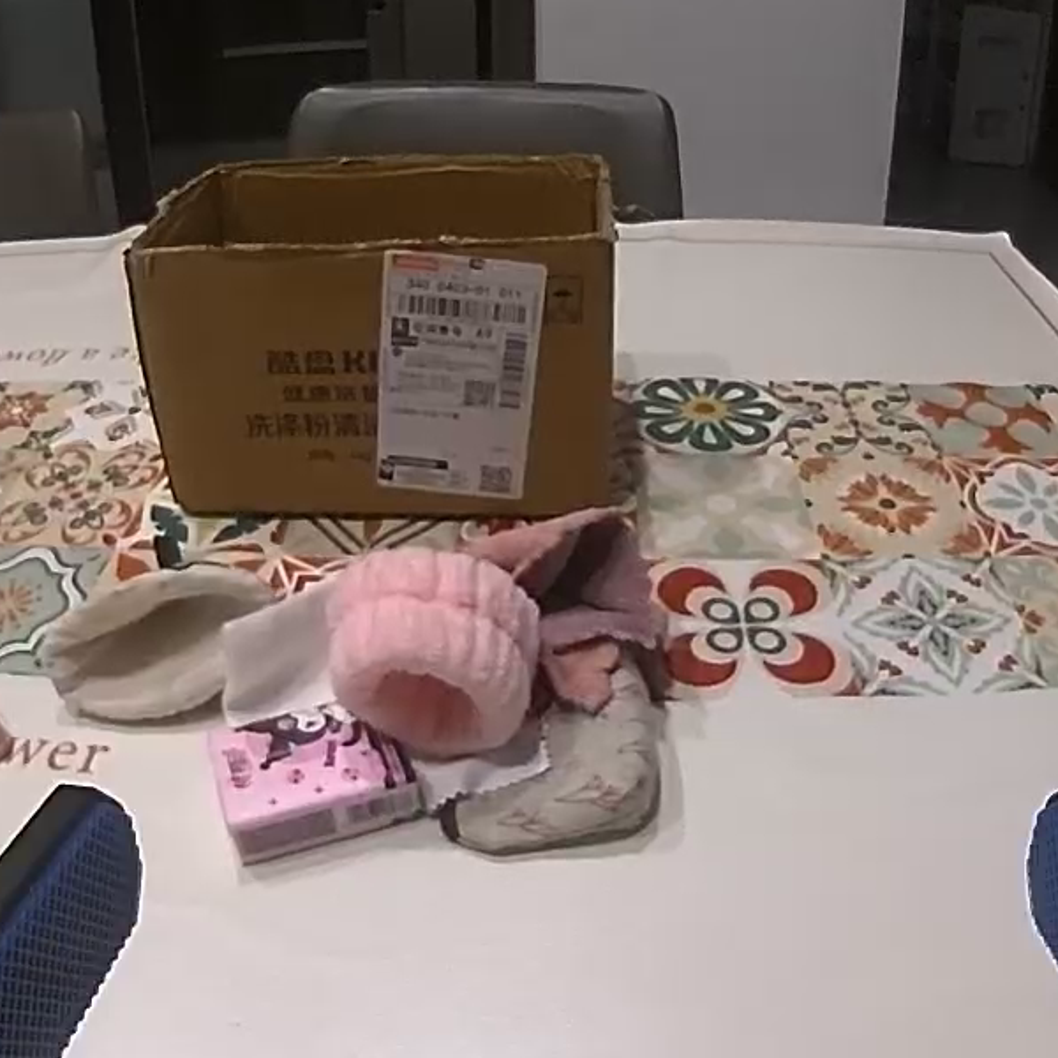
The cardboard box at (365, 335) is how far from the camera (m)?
0.490 metres
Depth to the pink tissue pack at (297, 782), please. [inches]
14.4 inches
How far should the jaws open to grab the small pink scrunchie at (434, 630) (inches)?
2.8 inches
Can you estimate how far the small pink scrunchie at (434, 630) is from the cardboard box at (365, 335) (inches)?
7.1 inches
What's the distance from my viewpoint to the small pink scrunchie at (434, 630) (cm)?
36.1 centimetres
